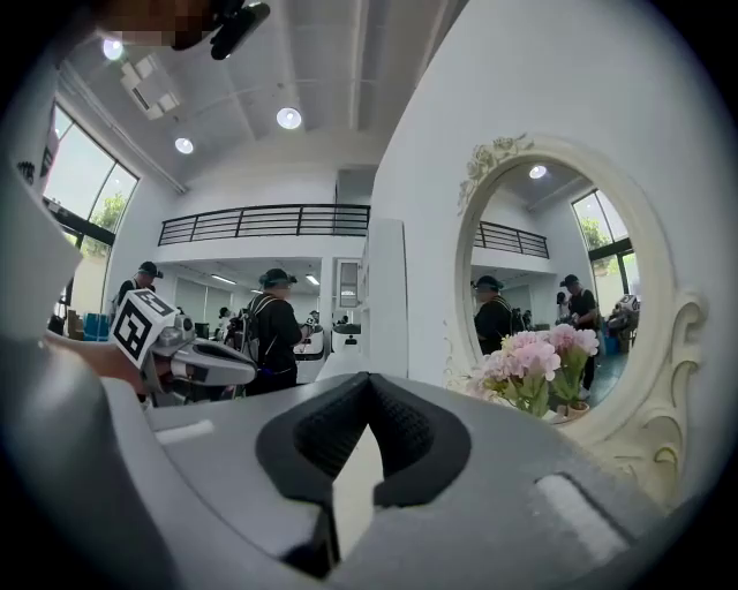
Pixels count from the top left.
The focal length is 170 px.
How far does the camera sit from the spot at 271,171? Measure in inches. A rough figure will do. 140
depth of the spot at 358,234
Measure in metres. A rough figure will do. 3.55
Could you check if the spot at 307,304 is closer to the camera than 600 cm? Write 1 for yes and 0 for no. 1
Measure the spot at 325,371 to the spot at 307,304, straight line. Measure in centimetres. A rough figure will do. 354
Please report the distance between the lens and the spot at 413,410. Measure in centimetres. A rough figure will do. 6
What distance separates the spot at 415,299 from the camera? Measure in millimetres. 966
